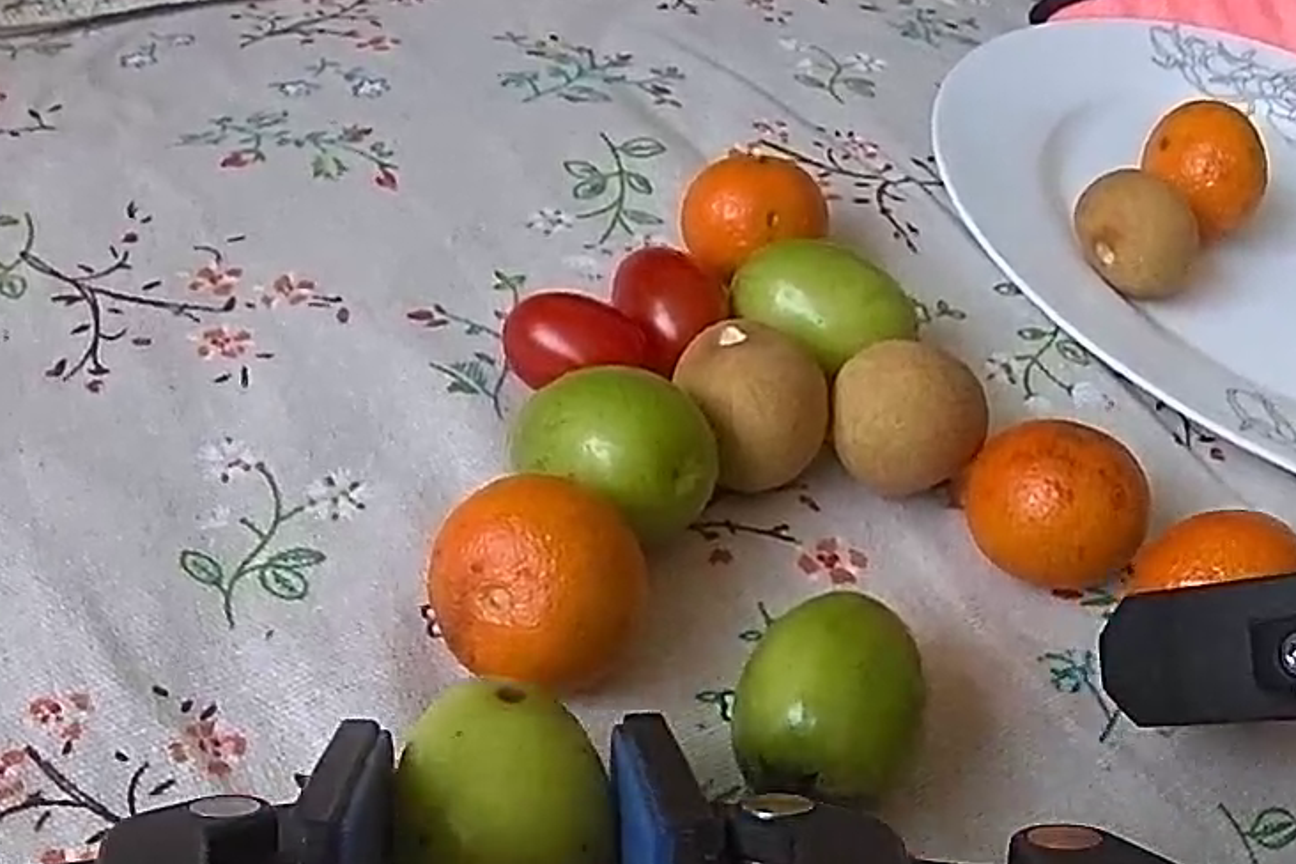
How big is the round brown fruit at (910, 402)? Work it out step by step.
True span ≈ 2.6 cm
Edges: (910, 340), (910, 494)
Span in pixels = 494 - 340 = 154 px
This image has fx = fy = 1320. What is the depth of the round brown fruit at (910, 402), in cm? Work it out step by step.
Depth = focal length * true span / span in pixels = 1320 * 2.6 / 154 = 22.3 cm
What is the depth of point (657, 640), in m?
0.204
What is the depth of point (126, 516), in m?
0.215
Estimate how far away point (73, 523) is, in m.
0.213
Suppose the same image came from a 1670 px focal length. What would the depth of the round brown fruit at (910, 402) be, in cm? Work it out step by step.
Depth = focal length * true span / span in pixels = 1670 * 2.6 / 154 = 28.2 cm
